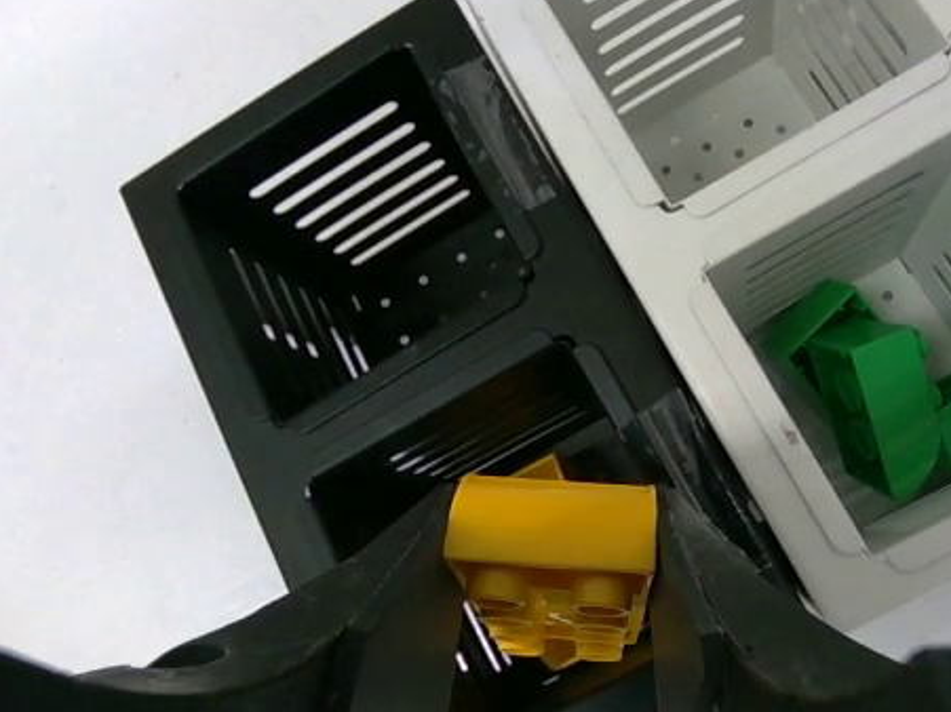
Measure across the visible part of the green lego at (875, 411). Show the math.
True size ≈ 3.1 cm
Opposite edges: (834, 424), (937, 393)
Size in pixels = √((937 − 834)² + (424 − 393)²) = 108 px
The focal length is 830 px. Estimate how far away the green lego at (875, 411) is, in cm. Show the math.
Distance = focal length × true size ÷ size in pixels = 830 × 3.1 ÷ 108 = 23.8 cm
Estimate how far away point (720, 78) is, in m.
0.303
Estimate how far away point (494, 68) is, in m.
0.211
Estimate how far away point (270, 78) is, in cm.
37.6
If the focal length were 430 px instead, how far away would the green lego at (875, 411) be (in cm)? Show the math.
Distance = focal length × true size ÷ size in pixels = 430 × 3.1 ÷ 108 = 12.3 cm
